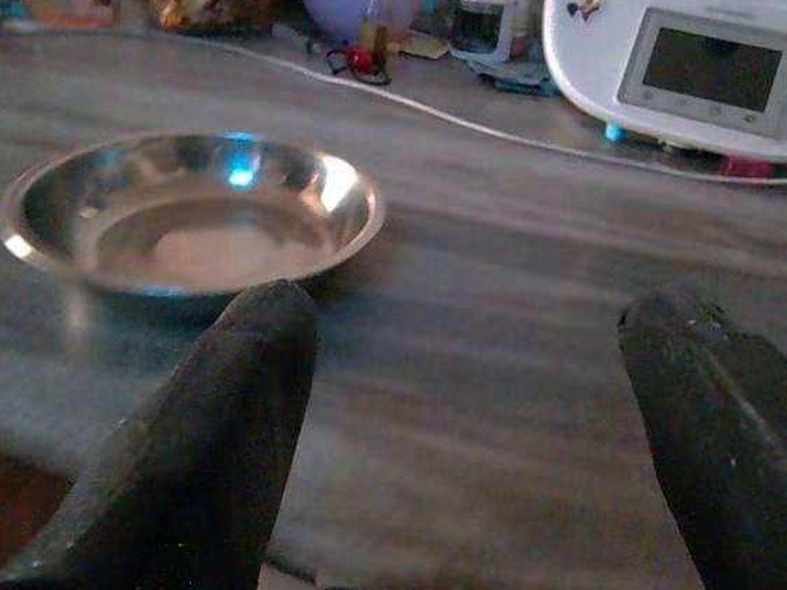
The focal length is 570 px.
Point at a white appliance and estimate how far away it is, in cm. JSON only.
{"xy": [680, 56], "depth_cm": 43.4}
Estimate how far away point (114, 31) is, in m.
0.52
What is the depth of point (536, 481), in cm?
16.4
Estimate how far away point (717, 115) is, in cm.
42.1
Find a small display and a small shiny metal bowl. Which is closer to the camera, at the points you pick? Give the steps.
Small display: pixel (711, 68), depth ≈ 42.8 cm
Small shiny metal bowl: pixel (149, 215), depth ≈ 25.8 cm
Compare the depths: 25.8 < 42.8
Closer: small shiny metal bowl
